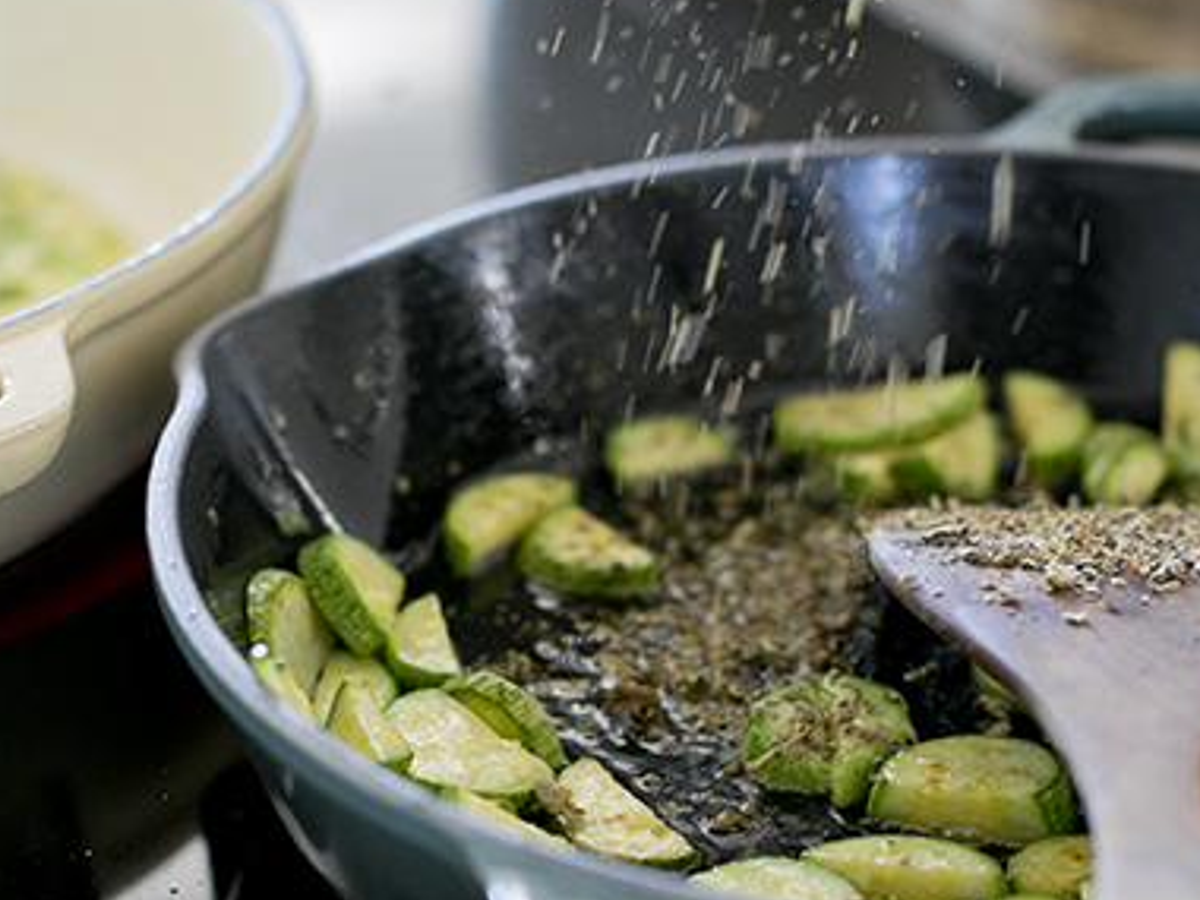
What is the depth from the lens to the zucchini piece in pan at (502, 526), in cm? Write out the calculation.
Edges: (451, 571), (568, 479)
True size across the view ~ 2.8 cm
Apparent size = sqrt((568 - 451)**2 + (571 - 479)**2) = 149 px
Focal length ~ 2690 px
Distance = focal length * true size / apparent size = 2690 * 2.8 / 149 = 50.6 cm
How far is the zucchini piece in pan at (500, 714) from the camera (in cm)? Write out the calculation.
Edges: (460, 673), (568, 762)
True size across the view ~ 2.3 cm
Apparent size = sqrt((568 - 460)**2 + (762 - 673)**2) = 140 px
Distance = focal length * true size / apparent size = 2690 * 2.3 / 140 = 44.2 cm
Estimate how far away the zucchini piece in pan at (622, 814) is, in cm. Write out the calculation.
Edges: (565, 767), (684, 871)
True size across the view ~ 2.5 cm
Apparent size = sqrt((684 - 565)**2 + (871 - 767)**2) = 158 px
Distance = focal length * true size / apparent size = 2690 * 2.5 / 158 = 42.6 cm
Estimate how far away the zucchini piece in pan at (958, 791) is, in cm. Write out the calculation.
Edges: (870, 780), (1075, 799)
True size across the view ~ 3.3 cm
Apparent size = sqrt((1075 - 870)**2 + (799 - 780)**2) = 206 px
Distance = focal length * true size / apparent size = 2690 * 3.3 / 206 = 43.1 cm
